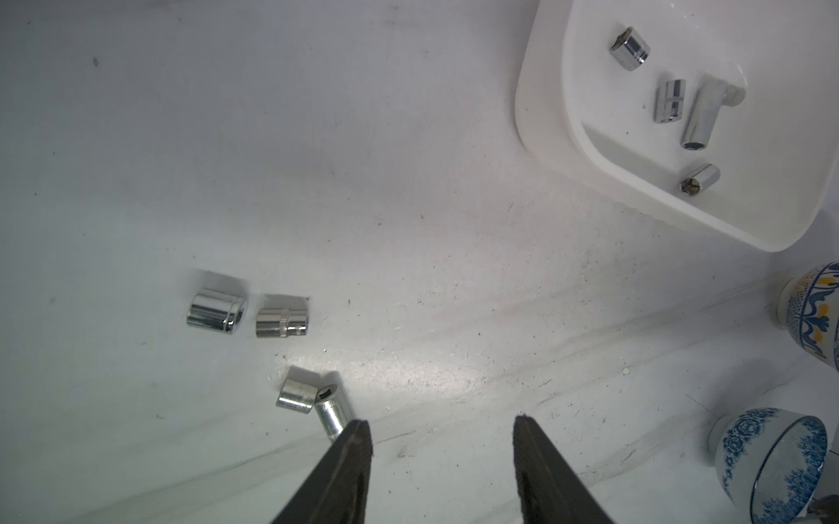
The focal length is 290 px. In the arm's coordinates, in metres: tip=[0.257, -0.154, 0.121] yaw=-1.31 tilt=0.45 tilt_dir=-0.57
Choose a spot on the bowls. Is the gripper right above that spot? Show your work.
Bowls: pixel (745, 449)
Spot straight below the gripper: (374, 315)
Offset right in the image ≈ 0.354 m
Offset up in the image ≈ -0.160 m
Image right, in the arm's axes = (cos(yaw), sin(yaw)) = (cos(-1.31), sin(-1.31)) = (0.258, -0.966)
Image up, in the arm's axes = (-sin(yaw), cos(yaw)) = (0.966, 0.258)
Move = offset right × image right + offset up × image up = 0.354 × (0.258, -0.966) + (-0.160) × (0.966, 0.258) = (-0.063, -0.383) m
Goal = tip + move = (0.257, -0.154) + (-0.063, -0.383) = (0.194, -0.537) m
Length of the move = √((-0.063)² + (-0.383)²) = 0.388 m
Lined up (within 0.02 m)? 0.388 ≥ 0.02, so no
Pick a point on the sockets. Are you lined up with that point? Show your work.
Sockets: pixel (217, 311)
Spot straight below the gripper: (374, 315)
Offset right in the image ≈ -0.084 m
Offset up in the image ≈ 0.015 m
Image right, in the arm's axes = (cos(yaw), sin(yaw)) = (cos(-1.31), sin(-1.31)) = (0.258, -0.966)
Image up, in the arm's axes = (-sin(yaw), cos(yaw)) = (0.966, 0.258)
Move = offset right × image right + offset up × image up = -0.084 × (0.258, -0.966) + 0.015 × (0.966, 0.258) = (-0.007, 0.085) m
Goal = tip + move = (0.257, -0.154) + (-0.007, 0.085) = (0.250, -0.069) m
Length of the move = √((-0.007)² + 0.085²) = 0.085 m
Lined up (within 0.02 m)? 0.085 ≥ 0.02, so no
